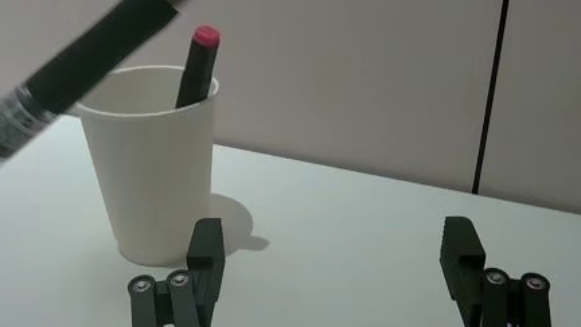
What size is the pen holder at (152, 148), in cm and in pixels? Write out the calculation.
Actual size ≈ 12.8 cm
Edge pixels: (134, 261), (149, 66)
Size in the image = √((149 − 134)² + (261 − 66)²) = 196 px
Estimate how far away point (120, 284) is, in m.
0.33
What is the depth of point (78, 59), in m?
0.12
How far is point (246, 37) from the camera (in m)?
0.46
